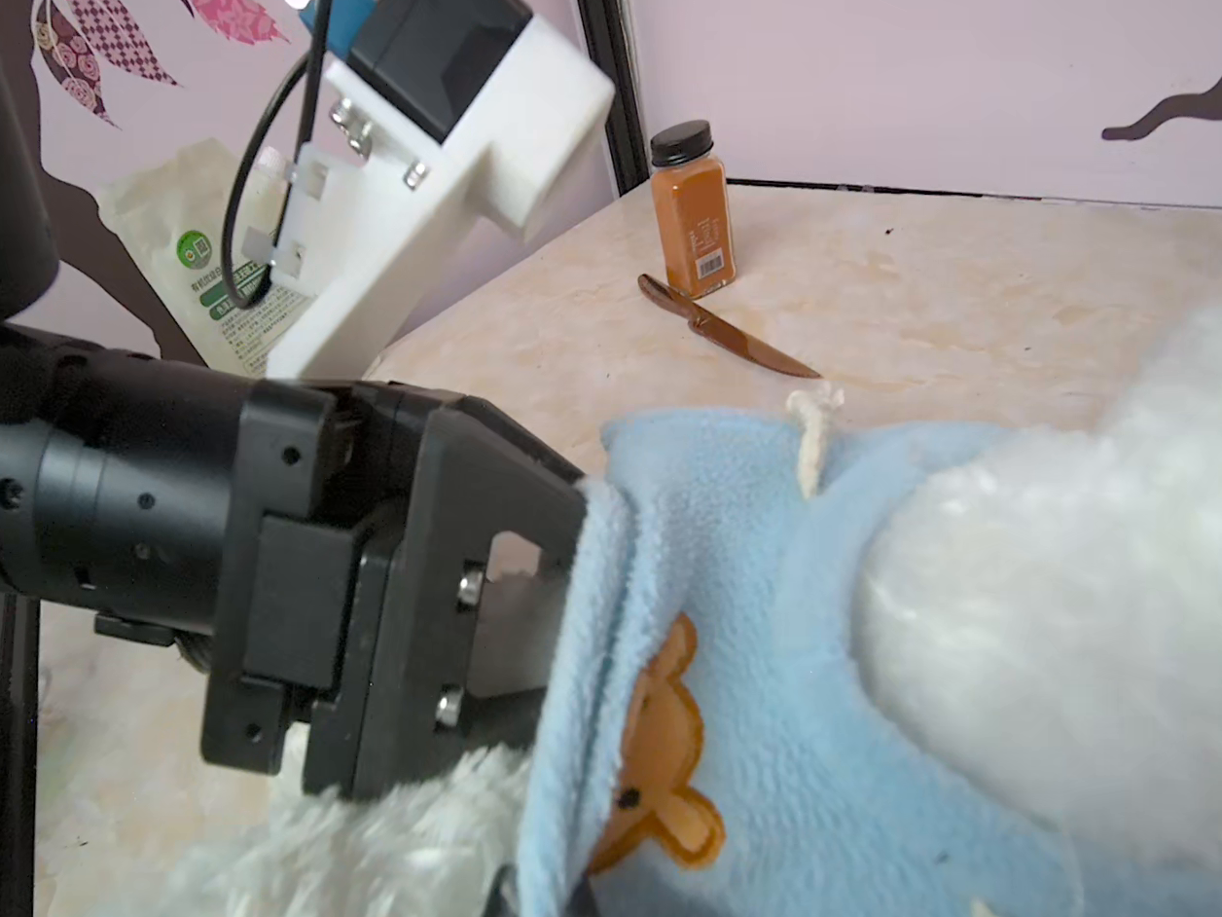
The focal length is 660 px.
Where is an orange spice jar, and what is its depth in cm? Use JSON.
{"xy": [691, 176], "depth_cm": 45.5}
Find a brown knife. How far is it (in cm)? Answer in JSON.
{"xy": [677, 302], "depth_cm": 50.0}
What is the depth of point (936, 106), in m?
0.503
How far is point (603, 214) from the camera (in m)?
0.700
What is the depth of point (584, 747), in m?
0.099
